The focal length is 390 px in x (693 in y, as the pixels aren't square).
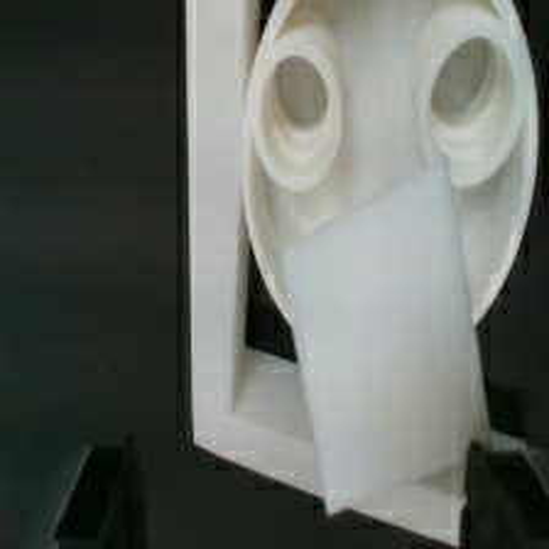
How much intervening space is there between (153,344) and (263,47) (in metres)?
0.14

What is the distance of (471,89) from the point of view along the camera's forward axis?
5.69 inches

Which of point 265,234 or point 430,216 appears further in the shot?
point 265,234

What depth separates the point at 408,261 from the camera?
76 millimetres

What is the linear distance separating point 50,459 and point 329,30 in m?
0.26

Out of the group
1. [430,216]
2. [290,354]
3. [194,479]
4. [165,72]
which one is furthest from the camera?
[194,479]

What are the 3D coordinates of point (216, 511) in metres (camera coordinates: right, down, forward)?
(-0.043, 0.094, 0.269)

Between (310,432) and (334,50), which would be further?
(310,432)

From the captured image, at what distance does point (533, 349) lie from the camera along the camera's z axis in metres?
0.19

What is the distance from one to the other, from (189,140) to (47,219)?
112mm

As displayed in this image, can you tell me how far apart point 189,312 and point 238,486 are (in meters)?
0.08

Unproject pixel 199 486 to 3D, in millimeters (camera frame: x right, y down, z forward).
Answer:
(-53, 83, 263)

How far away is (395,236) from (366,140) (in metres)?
0.09

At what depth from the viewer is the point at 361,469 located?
0.08 metres

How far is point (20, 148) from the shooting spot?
197 mm

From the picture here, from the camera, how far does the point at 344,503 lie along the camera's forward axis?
3.33 inches

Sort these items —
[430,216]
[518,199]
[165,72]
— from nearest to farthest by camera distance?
[430,216] → [518,199] → [165,72]

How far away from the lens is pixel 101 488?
0.07 m

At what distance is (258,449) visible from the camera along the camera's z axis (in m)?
0.20

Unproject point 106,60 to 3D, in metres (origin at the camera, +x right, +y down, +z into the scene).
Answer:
(-0.077, -0.053, 0.174)

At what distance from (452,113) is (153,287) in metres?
0.15

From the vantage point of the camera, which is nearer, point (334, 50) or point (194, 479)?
point (334, 50)

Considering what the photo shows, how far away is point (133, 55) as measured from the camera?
0.563ft
